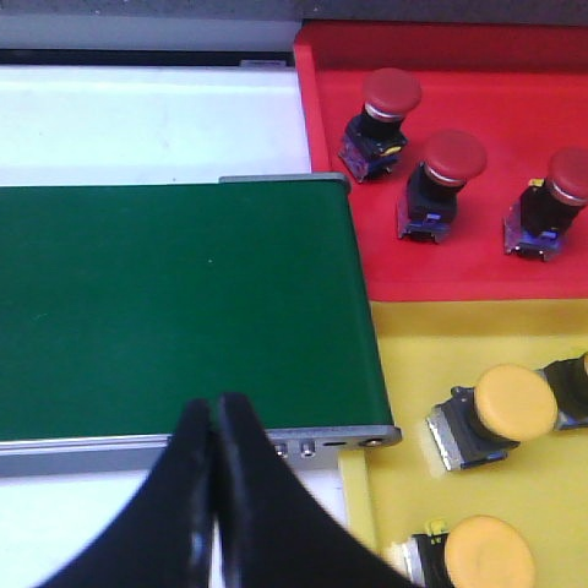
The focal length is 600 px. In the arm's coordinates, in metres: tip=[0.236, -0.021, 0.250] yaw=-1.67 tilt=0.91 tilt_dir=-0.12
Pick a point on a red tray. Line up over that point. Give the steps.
Red tray: pixel (461, 263)
Going straight down, the gripper lands at: (218, 580)
Error right in the image ≈ 0.171 m
Error up in the image ≈ 0.192 m
Image right, in the arm's axes = (cos(yaw), sin(yaw)) = (cos(-1.67), sin(-1.67)) = (-0.099, -0.995)
Image up, in the arm's axes = (-sin(yaw), cos(yaw)) = (0.995, -0.099)
Move = error right · image right + error up · image up = 0.171 · (-0.099, -0.995) + 0.192 · (0.995, -0.099) = (0.174, -0.189) m
Target = tip + move = (0.236, -0.021) + (0.174, -0.189) = (0.410, -0.210) m
Length of the move = √(0.174² + (-0.189)²) = 0.257 m
Lined up before moving (within 0.02 m)? 0.257 ≥ 0.02, so no
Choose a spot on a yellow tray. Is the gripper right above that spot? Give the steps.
Yellow tray: pixel (436, 380)
Going straight down, the gripper lands at: (218, 580)
Error right in the image ≈ 0.137 m
Error up in the image ≈ 0.108 m
Image right, in the arm's axes = (cos(yaw), sin(yaw)) = (cos(-1.67), sin(-1.67)) = (-0.099, -0.995)
Image up, in the arm's axes = (-sin(yaw), cos(yaw)) = (0.995, -0.099)
Move = error right · image right + error up · image up = 0.137 · (-0.099, -0.995) + 0.108 · (0.995, -0.099) = (0.094, -0.147) m
Target = tip + move = (0.236, -0.021) + (0.094, -0.147) = (0.330, -0.168) m
Length of the move = √(0.094² + (-0.147)²) = 0.174 m
Lined up (within 0.02 m)? 0.174 ≥ 0.02, so no
